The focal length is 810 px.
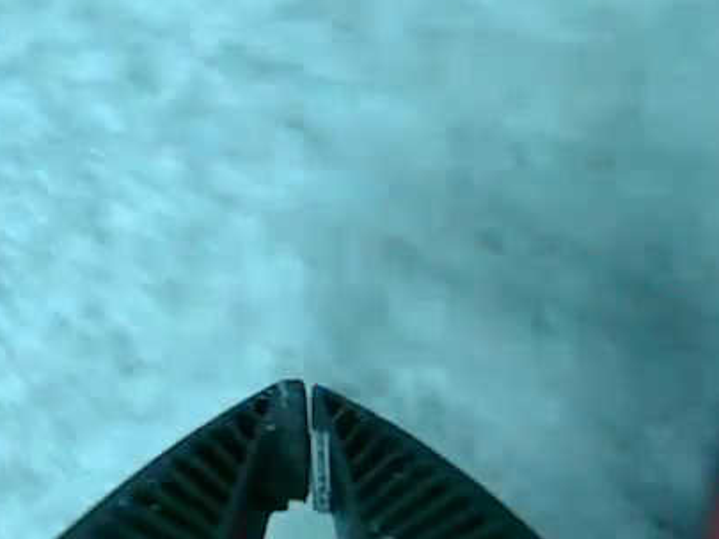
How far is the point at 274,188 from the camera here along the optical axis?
119 mm

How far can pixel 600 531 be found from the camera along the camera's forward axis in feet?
0.479

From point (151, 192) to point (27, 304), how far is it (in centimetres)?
2.7

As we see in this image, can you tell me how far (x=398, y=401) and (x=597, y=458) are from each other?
0.037 meters

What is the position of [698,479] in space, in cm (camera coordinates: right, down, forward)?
(5.9, 3.7, 14.2)

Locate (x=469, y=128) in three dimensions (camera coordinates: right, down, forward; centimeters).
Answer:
(1.6, -2.0, 11.7)

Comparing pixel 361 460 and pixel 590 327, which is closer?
pixel 361 460

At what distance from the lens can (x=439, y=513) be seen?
0.097 m

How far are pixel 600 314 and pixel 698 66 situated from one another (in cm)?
3.9

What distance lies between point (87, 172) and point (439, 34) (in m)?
0.054

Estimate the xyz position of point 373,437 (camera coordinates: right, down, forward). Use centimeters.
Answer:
(0.2, 2.3, 11.2)

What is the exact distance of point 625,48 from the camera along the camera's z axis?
114 mm

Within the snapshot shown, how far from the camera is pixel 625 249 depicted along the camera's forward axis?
0.410 feet

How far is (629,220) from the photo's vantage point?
0.123 meters

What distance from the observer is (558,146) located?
118 mm

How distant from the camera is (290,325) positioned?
0.127 meters

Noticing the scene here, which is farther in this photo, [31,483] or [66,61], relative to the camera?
[31,483]

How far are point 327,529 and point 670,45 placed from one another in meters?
0.094

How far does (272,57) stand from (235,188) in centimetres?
2.0

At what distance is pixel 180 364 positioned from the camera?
12.8 cm
